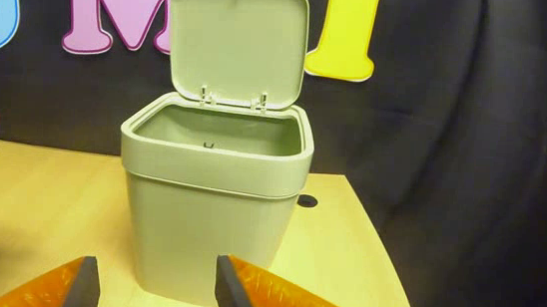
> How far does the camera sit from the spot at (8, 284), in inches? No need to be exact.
It's about 12 in away.
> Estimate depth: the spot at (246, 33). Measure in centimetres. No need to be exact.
The spot at (246, 33) sits about 41 cm away.
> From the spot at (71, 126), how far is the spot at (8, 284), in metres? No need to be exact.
Roughly 0.48 m.
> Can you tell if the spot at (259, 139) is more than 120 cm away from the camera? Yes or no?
No
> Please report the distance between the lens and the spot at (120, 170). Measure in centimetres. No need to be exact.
70 cm from the camera.
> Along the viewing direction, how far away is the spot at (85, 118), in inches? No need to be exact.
Looks like 25 in.
